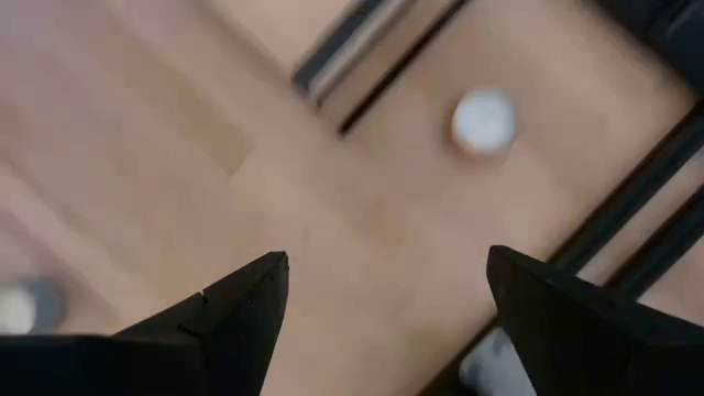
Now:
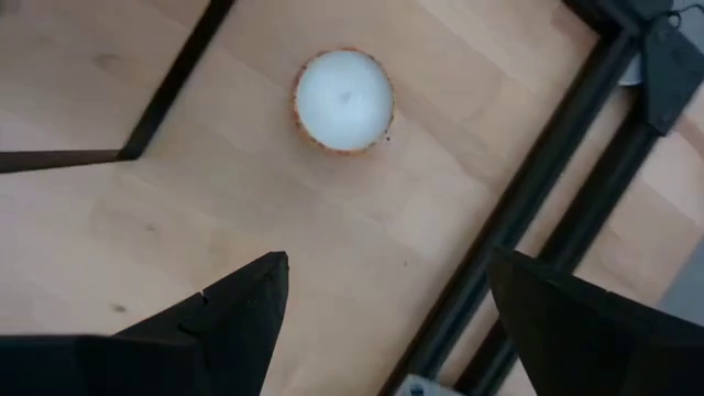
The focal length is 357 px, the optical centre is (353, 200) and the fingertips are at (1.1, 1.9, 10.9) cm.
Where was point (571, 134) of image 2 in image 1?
[658, 173]
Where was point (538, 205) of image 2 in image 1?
[620, 225]
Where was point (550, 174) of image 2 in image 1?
[634, 203]
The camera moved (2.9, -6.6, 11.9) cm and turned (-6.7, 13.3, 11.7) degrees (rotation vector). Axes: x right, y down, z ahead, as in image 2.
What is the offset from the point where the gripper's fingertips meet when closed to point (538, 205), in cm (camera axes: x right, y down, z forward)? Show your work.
In image 1: (620, 225)
Lens distortion: small
Without the rotation = (620, 225) rotated by (6.7, -13.3, -11.7) degrees = (505, 143)
Parallax in y = 143 − 205 = -62 px
Pixels from centre = 143 − 200 = -57 px
Depth = (focal length × move down − pixels from centre × move ahead) ÷ parallax = (357 × (-6.6) − (-57) × 11.9) ÷ (-62) = (-2356.2 − (-678.3)) ÷ (-62) = -1677.9 ÷ (-62) = 27.1 cm
Right of the camera ≈ 14.2 cm
Down from the camera ≈ 0.4 cm
Offset = (right, down, depth) − fingertips = (14.2, 0.4, 27.1) − (1.1, 1.9, 10.9) = (13.1, -1.5, 16.2) cm
Would the fingertips close on that exact spot? no
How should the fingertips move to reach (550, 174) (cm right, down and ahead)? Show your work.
In image 1: (634, 203)
Lens distortion: small
Without the rotation = (634, 203) rotated by (6.7, -13.3, -11.7) degrees = (514, 121)
Parallax in y = 121 − 174 = -53 px
Pixels from centre = 121 − 200 = -79 px
Depth = (focal length × move down − pixels from centre × move ahead) ÷ parallax = (357 × (-6.6) − (-79) × 11.9) ÷ (-53) = (-2356.2 − (-940.1)) ÷ (-53) = -1416.1 ÷ (-53) = 26.7 cm
Right of the camera = (x − centre x) × depth ÷ focal length = (550 − 353) × 26.7 ÷ 357 = 14.7 cm
Down from the camera = (y − centre y) × depth ÷ focal length = (174 − 200) × 26.7 ÷ 357 = -1.9 cm
Offset = (right, down, depth) − fingertips = (14.7, -1.9, 26.7) − (1.1, 1.9, 10.9) = (13.6, -3.8, 15.8) cm
Would the fingertips close on that exact spot? no
